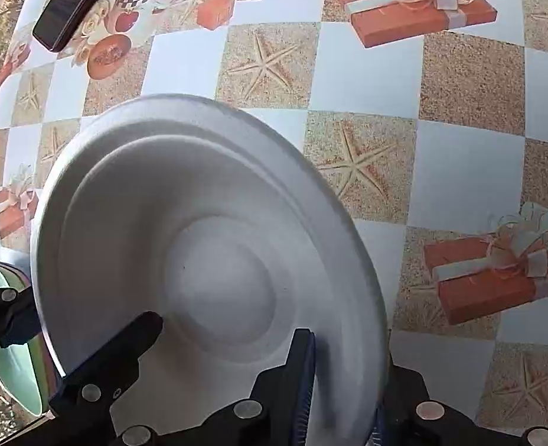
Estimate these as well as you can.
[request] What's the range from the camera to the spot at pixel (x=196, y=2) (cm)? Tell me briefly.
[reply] Its depth is about 24.5 cm.
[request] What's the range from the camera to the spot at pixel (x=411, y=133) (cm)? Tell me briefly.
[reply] Its depth is about 20.1 cm.
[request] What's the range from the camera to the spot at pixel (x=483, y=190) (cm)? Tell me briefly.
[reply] Its depth is about 18.9 cm.
